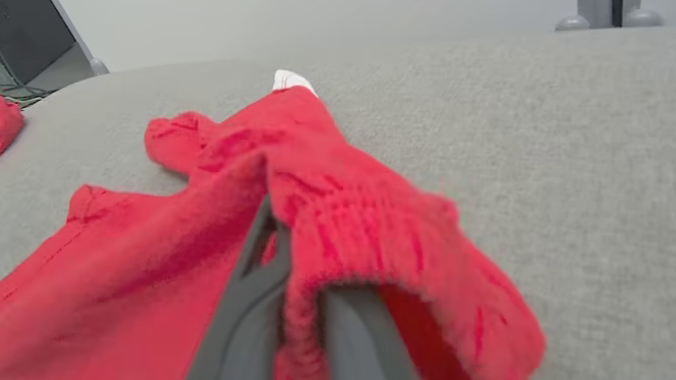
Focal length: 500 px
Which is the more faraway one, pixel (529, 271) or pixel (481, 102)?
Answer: pixel (481, 102)
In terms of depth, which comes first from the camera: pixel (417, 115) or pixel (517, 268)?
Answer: pixel (517, 268)
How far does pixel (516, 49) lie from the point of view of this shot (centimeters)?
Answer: 34.1
